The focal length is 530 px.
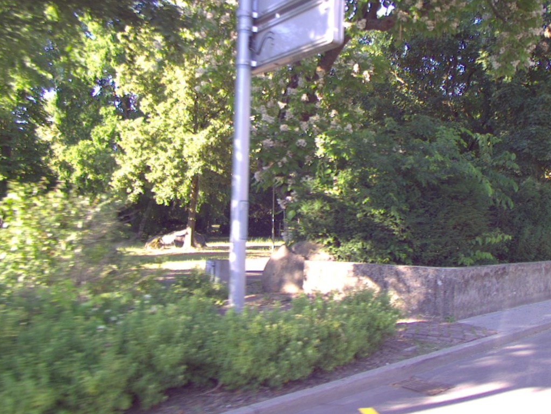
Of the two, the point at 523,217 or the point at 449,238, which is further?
the point at 523,217

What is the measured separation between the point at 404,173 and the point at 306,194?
1.91 m

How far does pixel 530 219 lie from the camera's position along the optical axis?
14.0m

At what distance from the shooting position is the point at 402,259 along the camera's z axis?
10.2 m

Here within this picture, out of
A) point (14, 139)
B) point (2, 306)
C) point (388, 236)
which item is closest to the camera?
point (2, 306)

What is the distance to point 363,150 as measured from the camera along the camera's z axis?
10281 millimetres

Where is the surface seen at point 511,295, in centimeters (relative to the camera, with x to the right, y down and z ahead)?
(432, 157, 969)

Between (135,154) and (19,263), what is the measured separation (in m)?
16.7

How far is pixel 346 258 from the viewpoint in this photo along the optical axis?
10.3 m

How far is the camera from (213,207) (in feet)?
116

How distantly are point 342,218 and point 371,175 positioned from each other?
1091mm

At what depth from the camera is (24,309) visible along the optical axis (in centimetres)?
445

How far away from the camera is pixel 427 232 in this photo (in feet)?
32.8

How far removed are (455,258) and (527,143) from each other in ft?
20.1

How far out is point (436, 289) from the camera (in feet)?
27.6

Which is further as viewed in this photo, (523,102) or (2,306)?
(523,102)

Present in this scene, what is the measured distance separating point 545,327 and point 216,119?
1673 cm

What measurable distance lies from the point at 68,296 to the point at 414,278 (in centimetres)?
570

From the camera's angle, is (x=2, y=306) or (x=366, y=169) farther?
(x=366, y=169)

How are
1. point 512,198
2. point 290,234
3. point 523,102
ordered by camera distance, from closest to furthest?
point 290,234, point 512,198, point 523,102

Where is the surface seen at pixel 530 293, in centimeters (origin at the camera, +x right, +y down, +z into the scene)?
(496, 161, 1029)

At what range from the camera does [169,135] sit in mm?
23182

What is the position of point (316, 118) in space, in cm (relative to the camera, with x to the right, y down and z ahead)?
(94, -195, 1232)
